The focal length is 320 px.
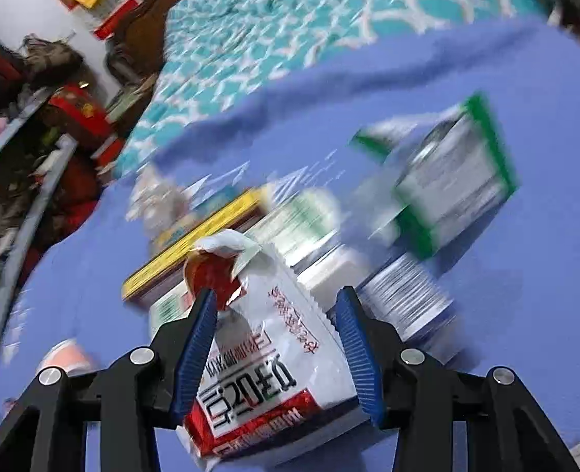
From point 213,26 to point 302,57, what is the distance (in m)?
0.924

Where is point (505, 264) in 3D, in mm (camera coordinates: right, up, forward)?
(119, -17, 146)

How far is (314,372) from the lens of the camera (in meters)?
0.106

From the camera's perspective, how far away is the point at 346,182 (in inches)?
9.73

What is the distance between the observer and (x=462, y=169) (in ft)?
0.458

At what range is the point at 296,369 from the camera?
0.108 meters

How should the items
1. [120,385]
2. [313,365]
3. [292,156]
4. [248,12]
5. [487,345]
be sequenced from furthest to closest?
[248,12]
[292,156]
[487,345]
[313,365]
[120,385]

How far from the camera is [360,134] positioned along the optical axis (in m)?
0.178

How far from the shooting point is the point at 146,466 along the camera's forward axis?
42 mm

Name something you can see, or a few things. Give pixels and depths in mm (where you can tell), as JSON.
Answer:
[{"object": "white-and-red snack wrapper", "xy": [270, 349], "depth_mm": 113}, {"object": "yellow box", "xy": [198, 246]}, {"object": "green-edged packet", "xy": [451, 183], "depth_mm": 139}]

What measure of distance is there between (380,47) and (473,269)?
28.5 cm

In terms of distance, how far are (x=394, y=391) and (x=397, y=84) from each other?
0.954 ft

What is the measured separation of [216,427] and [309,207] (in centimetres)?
11.2

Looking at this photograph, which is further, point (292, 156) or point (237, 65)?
point (237, 65)

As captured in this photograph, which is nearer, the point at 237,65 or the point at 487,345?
the point at 487,345

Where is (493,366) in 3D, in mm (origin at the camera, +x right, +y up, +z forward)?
(99, -64, 122)

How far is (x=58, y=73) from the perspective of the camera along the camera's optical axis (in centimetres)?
138.5

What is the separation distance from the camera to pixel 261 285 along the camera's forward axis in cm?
12.6
